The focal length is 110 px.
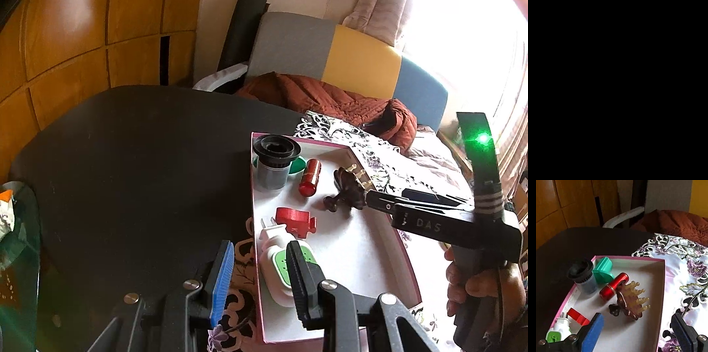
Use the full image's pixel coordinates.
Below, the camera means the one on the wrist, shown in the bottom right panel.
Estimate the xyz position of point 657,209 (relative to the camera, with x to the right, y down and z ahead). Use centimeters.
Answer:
(23.3, -41.3, 72.4)

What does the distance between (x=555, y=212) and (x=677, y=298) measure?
1012 millimetres

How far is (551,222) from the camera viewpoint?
76.0cm

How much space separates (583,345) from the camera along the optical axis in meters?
0.063

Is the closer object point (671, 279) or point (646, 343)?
point (646, 343)

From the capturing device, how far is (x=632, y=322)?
180 mm

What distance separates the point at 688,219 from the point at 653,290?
59.1cm

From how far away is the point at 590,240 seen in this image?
0.480 metres

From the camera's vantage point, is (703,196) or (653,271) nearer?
(653,271)

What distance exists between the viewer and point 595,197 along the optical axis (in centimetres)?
101.7

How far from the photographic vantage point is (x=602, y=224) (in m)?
1.216

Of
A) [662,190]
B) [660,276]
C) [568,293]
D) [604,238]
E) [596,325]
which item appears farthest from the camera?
[662,190]

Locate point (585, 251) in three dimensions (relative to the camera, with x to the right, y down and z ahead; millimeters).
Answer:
(-136, -56, 410)

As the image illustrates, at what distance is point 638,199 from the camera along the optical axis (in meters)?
0.945

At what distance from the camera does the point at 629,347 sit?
0.481ft

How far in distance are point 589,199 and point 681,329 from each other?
3.987 feet

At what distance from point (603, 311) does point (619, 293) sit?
0.073 metres
